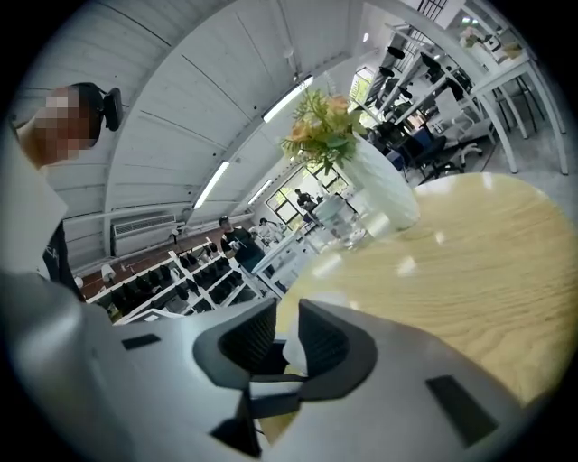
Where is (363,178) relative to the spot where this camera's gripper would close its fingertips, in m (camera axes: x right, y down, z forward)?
(0.139, -0.151, 0.115)

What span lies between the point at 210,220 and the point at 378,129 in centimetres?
476.3

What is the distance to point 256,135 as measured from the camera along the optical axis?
267.5 cm

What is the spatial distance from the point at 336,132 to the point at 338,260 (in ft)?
1.048

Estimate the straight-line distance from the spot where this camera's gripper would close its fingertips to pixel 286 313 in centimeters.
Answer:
27.5

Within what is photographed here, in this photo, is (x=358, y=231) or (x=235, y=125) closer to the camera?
(x=358, y=231)

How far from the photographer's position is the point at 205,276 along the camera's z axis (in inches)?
90.12

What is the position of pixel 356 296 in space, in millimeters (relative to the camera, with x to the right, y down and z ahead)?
(115, 115, 214)

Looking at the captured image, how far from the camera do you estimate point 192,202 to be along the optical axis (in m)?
2.809

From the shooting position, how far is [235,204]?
446.2cm

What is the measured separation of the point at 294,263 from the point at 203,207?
3357 mm

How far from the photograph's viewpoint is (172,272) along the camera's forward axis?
1848 millimetres

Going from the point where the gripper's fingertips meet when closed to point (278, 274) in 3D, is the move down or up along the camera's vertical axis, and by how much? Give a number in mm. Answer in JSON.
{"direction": "down", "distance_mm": 432}

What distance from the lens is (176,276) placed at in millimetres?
1881

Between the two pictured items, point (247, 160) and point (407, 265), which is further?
point (247, 160)

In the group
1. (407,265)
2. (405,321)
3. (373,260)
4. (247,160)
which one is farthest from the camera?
(247,160)

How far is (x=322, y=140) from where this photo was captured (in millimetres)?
188

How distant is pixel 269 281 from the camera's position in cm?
148.7

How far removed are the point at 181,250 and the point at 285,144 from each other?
3.737 m

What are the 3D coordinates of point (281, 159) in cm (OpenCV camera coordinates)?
(-33.4, -241.5, 418.2)

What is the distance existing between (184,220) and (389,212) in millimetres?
3980

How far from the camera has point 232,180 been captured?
3513 millimetres

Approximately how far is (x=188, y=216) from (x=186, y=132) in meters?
2.091

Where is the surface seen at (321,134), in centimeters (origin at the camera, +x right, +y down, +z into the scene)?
(4.8, -15.3, 18.4)

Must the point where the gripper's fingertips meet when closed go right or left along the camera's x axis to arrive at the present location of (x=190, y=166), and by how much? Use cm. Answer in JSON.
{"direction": "left", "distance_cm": 186.8}

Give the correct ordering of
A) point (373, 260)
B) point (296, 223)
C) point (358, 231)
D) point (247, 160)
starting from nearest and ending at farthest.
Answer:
1. point (373, 260)
2. point (358, 231)
3. point (247, 160)
4. point (296, 223)

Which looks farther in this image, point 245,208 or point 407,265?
point 245,208
